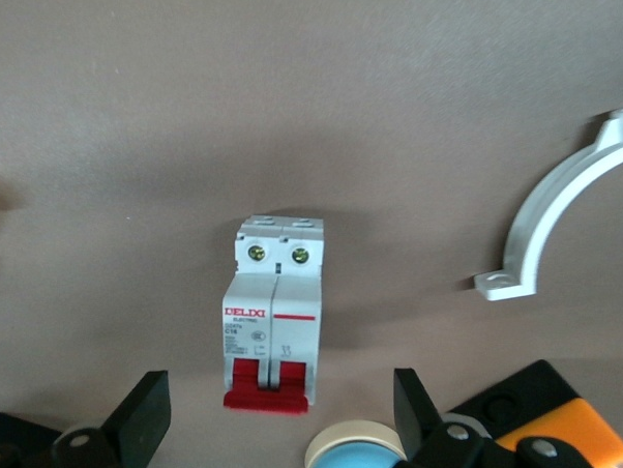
**Question:** Which sits in front relative to the camera, the circuit breaker located at (275, 314) or the spot at (327, 258)?
**Answer:** The circuit breaker located at (275, 314).

**Question:** Could you estimate how far the spot at (342, 110) is from the camera?
**Answer:** 184 millimeters.

**Question:** How far into the scene is the spot at (1, 253), counting from the camera?
**Answer:** 211 millimeters.

**Question:** How far into the scene is the spot at (433, 141), counting from the camera?
**Answer:** 187 millimeters.

**Question:** From where this photo was taken, how far away is the spot at (452, 44)?
**Answer:** 174 millimeters.

**Question:** Compute the depth of the spot at (251, 205) in camera coordinates.
**Answer:** 198 millimeters.

